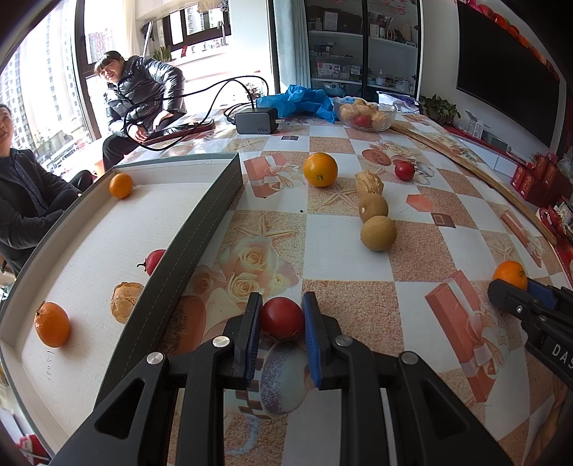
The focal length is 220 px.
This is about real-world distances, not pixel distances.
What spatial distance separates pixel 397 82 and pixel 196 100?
1634mm

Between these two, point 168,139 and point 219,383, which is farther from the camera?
point 168,139

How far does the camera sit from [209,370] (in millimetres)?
62

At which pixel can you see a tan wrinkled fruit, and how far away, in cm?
(124, 300), 10.5 cm

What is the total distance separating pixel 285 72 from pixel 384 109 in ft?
3.905

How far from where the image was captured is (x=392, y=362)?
0.226ft

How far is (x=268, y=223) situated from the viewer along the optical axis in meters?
0.179

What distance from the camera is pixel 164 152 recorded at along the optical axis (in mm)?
330

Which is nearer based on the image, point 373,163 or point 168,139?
point 373,163

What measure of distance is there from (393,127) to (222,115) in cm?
40.0

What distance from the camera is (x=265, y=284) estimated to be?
0.461ft

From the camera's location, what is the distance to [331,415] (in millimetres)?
83

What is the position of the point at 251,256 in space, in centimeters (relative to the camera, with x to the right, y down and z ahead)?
(-2.1, 0.9, 15.6)

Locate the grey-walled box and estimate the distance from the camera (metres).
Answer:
[215, 208], 0.168 metres

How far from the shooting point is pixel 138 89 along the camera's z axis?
84.0 cm

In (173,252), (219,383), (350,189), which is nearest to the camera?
(219,383)

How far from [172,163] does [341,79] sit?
1.812 meters

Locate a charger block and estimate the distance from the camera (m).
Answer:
[255,122], 0.323 m

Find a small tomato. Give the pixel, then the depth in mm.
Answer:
[404, 170], 212 mm

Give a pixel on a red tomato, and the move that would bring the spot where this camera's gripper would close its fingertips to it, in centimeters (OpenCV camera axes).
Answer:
[282, 317], offset (0.1, 0.2, -2.5)

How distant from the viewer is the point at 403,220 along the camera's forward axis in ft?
0.580

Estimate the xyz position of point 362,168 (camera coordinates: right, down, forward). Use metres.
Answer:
(0.097, -0.090, 0.240)
